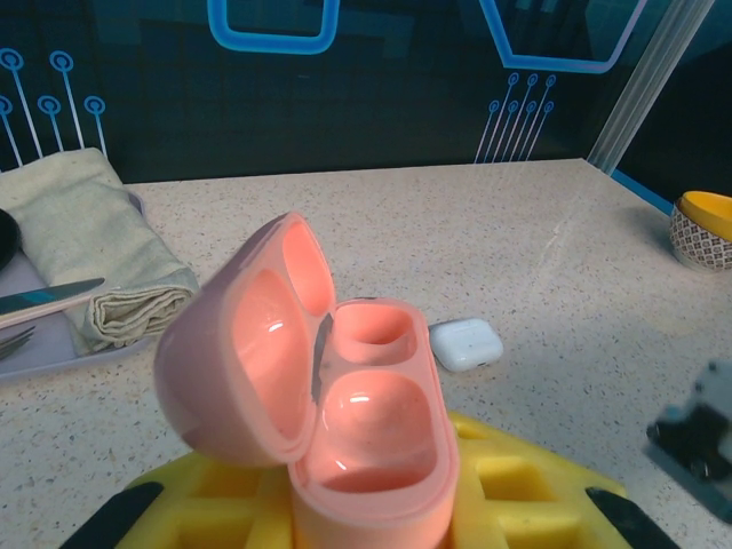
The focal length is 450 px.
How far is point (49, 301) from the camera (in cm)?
32.6
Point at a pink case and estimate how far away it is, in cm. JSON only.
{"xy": [343, 389], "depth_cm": 6.8}
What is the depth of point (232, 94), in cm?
47.7
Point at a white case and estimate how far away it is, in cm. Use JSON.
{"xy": [466, 343], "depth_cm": 36.3}
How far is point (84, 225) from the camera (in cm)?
38.0
